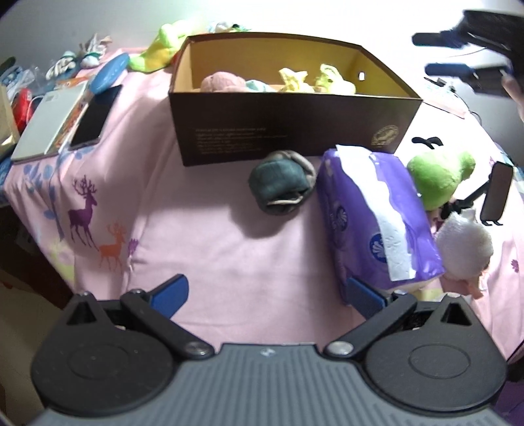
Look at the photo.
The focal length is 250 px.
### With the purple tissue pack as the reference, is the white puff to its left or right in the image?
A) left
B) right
B) right

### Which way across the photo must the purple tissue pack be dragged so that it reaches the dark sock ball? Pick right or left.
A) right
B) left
B) left

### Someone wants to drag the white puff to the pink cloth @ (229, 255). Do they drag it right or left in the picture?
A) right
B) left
B) left

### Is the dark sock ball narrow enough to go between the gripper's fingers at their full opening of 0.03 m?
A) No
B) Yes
A) No

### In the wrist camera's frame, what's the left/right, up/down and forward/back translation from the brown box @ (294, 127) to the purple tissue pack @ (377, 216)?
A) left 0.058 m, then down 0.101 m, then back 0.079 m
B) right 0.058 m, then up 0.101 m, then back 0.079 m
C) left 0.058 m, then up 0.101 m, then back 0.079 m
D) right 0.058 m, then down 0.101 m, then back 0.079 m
D) right 0.058 m, then down 0.101 m, then back 0.079 m

